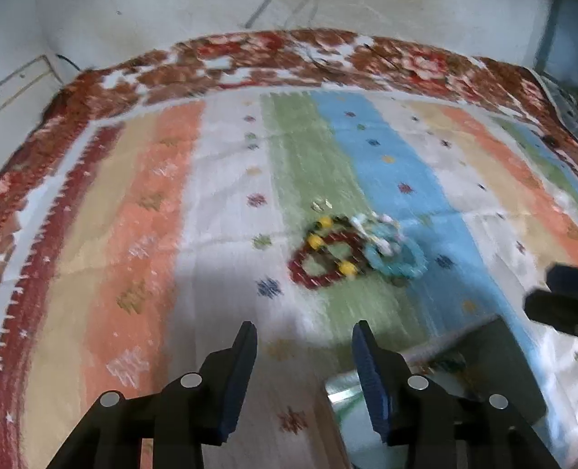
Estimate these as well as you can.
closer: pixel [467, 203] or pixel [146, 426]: pixel [146, 426]
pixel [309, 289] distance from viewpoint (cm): 25
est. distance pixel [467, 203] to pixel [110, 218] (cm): 47
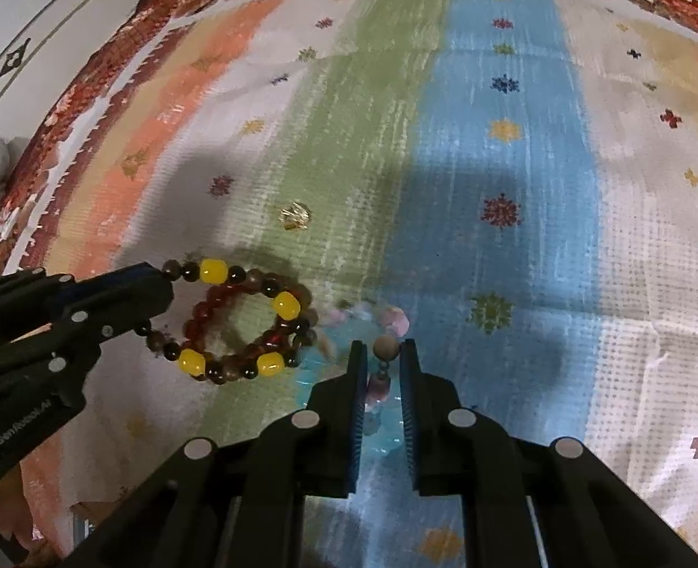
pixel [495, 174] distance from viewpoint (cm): 18
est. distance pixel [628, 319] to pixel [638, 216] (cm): 6
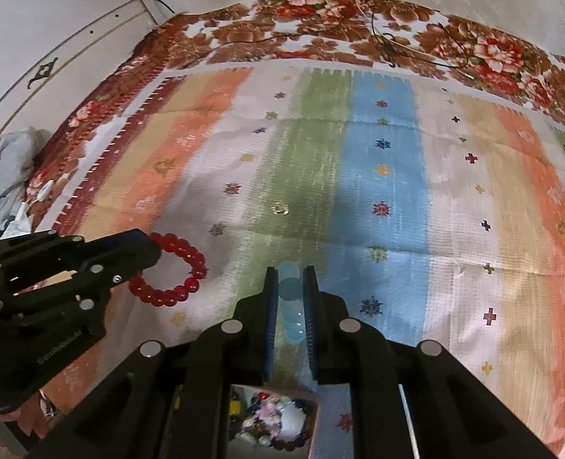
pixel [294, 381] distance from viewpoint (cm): 22
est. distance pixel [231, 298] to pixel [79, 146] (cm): 55
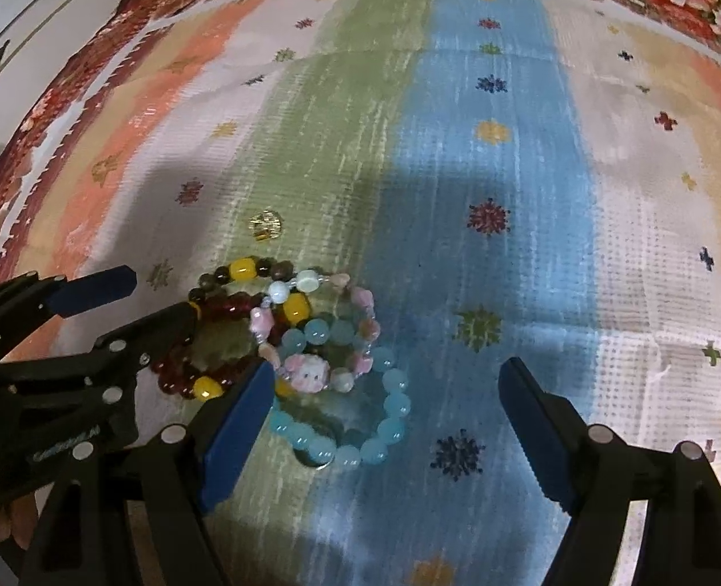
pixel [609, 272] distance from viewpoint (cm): 14
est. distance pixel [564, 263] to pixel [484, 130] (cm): 10
